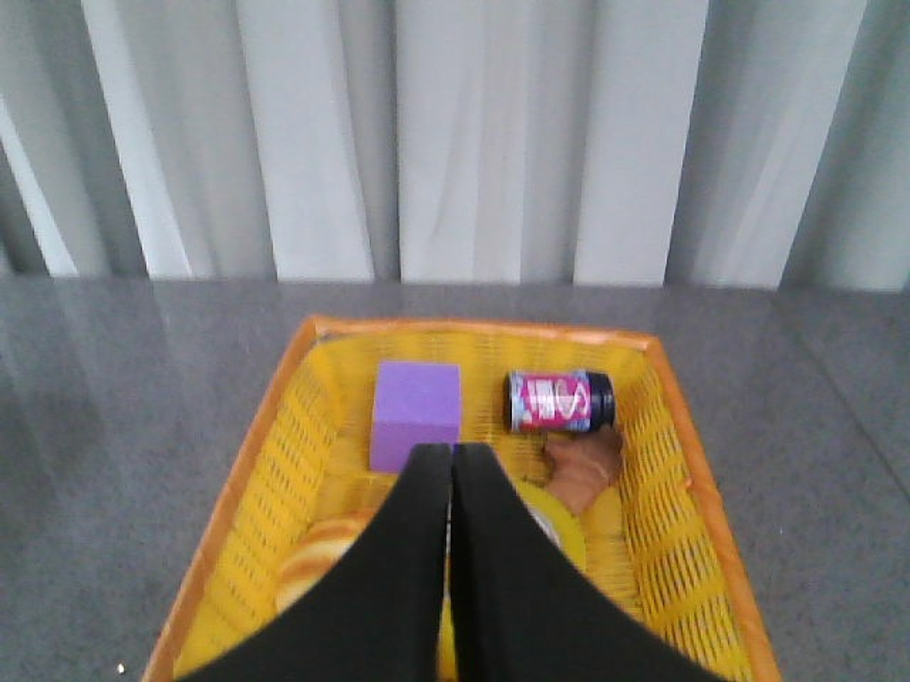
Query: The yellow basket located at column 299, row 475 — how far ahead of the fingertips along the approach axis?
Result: 31.1cm or so.
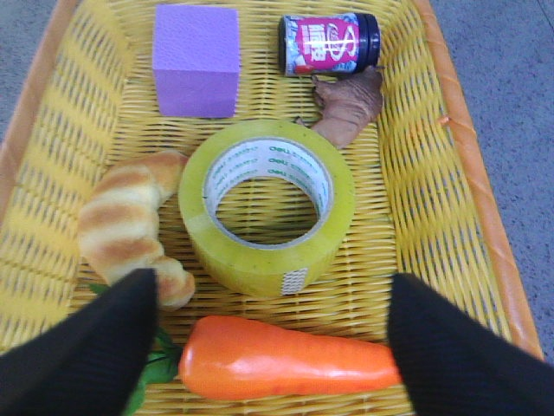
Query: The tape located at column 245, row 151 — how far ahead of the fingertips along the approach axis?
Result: 18.8cm or so.
